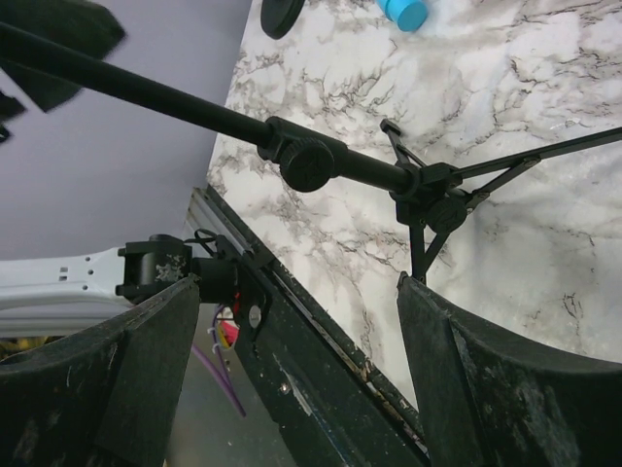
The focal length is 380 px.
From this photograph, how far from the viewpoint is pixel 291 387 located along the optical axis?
16.01 inches

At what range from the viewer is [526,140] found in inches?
9.20

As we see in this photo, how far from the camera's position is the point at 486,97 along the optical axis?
10.22 inches

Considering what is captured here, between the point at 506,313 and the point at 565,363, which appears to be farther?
the point at 506,313

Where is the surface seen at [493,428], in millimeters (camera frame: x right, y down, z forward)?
(35, 37, 73)

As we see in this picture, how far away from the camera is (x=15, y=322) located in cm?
64.1

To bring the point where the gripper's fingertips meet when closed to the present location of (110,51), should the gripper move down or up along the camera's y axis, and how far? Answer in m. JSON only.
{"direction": "up", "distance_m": 0.094}

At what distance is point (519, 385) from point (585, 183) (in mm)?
189

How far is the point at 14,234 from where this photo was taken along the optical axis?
63.9 centimetres

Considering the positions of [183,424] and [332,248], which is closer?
[332,248]

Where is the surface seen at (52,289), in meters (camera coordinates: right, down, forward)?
(-0.297, 0.061, 0.430)

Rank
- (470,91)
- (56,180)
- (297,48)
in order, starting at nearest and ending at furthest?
1. (470,91)
2. (297,48)
3. (56,180)

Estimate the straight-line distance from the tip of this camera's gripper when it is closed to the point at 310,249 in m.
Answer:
0.261

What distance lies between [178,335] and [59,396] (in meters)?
0.059

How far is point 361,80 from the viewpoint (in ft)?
1.224

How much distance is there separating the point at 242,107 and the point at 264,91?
74 millimetres

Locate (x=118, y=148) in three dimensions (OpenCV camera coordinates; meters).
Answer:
(-0.342, -0.152, 0.662)

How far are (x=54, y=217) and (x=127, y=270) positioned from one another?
0.325 m

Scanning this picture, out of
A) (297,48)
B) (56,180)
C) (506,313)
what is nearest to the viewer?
(506,313)

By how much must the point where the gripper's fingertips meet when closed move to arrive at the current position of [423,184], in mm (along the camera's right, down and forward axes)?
(61, -45, 42)

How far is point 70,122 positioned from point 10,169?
119 mm

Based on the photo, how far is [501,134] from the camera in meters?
0.248

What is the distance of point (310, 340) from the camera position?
0.394m

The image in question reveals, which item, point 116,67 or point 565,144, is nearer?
point 116,67

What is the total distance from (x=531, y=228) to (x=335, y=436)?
0.808 feet

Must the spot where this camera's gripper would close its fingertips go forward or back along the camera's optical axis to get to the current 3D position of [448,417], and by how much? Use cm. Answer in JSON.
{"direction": "back", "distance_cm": 5.3}

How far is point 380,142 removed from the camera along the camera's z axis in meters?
0.340
